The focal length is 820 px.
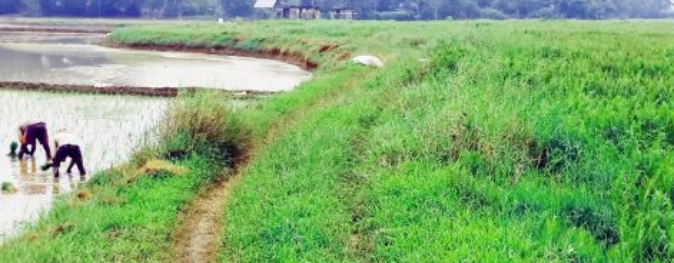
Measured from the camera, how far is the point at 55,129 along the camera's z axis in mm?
16466

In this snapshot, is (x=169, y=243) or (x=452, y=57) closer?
(x=169, y=243)

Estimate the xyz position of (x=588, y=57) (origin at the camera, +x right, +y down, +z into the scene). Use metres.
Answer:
(4.98, -1.45, 16.29)

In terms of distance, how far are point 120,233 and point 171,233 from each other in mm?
546

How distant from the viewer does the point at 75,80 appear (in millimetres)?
26617

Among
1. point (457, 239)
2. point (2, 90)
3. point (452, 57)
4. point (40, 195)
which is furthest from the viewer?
point (2, 90)

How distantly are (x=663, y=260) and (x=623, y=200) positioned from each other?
1295 mm

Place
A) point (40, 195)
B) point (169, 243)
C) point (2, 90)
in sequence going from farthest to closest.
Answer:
1. point (2, 90)
2. point (40, 195)
3. point (169, 243)

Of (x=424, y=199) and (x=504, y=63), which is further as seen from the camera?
(x=504, y=63)

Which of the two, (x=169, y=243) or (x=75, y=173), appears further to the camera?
(x=75, y=173)

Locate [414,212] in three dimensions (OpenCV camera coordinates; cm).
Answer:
(75, 78, 792)

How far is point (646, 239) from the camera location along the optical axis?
675 cm

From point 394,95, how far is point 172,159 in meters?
4.61

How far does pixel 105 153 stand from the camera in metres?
14.1

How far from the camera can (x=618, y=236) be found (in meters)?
7.05

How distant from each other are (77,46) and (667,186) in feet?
147

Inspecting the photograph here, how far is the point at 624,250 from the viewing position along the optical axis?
21.3 ft

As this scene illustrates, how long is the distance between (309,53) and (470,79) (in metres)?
22.1

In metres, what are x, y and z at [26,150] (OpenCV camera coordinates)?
(-5.13, 0.33, 13.73)

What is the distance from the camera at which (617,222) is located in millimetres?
7166

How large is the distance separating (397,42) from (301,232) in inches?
940

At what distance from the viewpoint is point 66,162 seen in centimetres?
1383

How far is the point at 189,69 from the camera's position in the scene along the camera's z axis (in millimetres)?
33009
